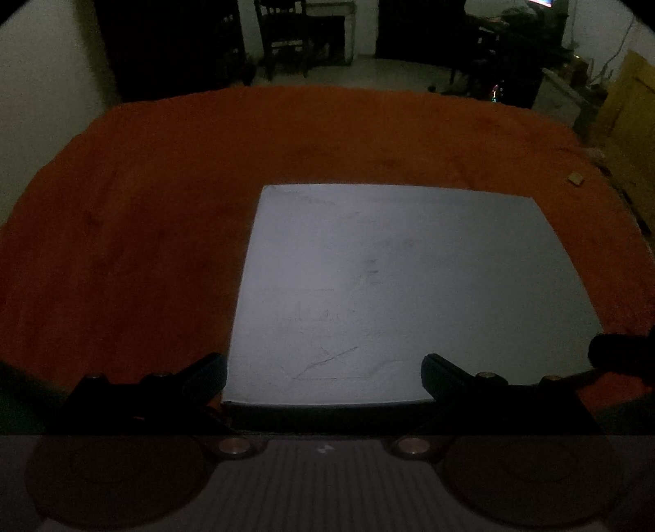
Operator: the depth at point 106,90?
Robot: 1117 millimeters
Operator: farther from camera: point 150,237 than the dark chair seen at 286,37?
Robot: nope
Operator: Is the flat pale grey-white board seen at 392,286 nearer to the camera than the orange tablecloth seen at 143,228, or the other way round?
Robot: the flat pale grey-white board
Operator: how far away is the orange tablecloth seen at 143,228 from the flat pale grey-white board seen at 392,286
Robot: 471 millimeters
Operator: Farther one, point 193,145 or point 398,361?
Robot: point 193,145
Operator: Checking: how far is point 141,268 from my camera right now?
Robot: 436 millimeters
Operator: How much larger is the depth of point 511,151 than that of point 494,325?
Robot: 396 millimeters
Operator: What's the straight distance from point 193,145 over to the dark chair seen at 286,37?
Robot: 2427 millimeters
